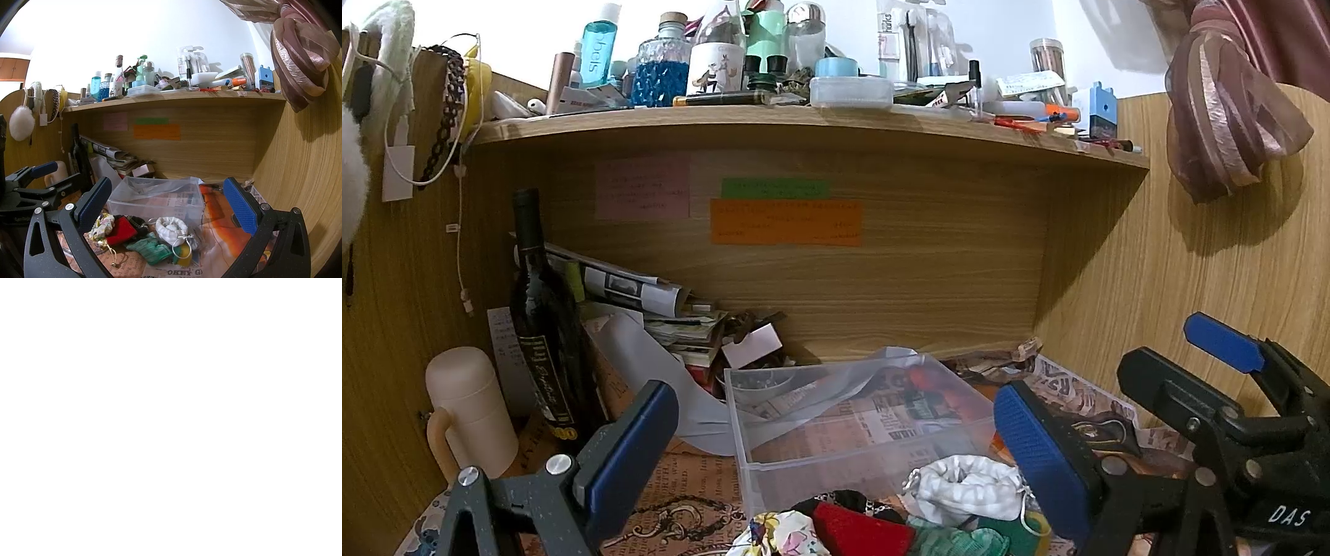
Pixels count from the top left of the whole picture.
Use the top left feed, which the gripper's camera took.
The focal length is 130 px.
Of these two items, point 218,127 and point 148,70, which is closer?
point 148,70

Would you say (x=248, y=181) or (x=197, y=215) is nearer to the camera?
(x=197, y=215)

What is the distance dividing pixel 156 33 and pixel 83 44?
54.0 cm

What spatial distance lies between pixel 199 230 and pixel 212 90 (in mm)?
335

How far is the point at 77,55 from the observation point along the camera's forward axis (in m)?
0.587

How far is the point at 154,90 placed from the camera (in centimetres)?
29.4

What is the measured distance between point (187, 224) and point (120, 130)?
467 millimetres

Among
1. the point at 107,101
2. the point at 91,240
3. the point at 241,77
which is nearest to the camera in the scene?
the point at 91,240

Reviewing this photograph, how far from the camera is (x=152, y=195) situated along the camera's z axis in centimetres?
44.5

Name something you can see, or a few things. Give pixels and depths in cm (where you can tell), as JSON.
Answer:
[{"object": "red pouch", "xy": [121, 231], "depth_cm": 22.2}, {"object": "tied curtain", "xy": [299, 64]}, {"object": "wood wall", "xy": [299, 171]}, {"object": "floral scrunchie", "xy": [104, 225], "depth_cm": 22.2}, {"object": "clear plastic bin", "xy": [158, 199]}, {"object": "white pouch", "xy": [172, 230], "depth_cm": 21.6}]

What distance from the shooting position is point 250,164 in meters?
0.454

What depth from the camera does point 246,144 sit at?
448mm

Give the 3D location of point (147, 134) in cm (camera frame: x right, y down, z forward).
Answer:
(-8.5, -3.0, 54.4)

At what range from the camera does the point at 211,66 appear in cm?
44.4

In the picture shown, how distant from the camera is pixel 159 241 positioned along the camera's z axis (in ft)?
0.732

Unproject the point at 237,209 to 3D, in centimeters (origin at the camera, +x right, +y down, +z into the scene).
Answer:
(5.1, 5.0, 7.8)

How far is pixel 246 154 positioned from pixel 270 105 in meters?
0.225

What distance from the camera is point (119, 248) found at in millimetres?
204
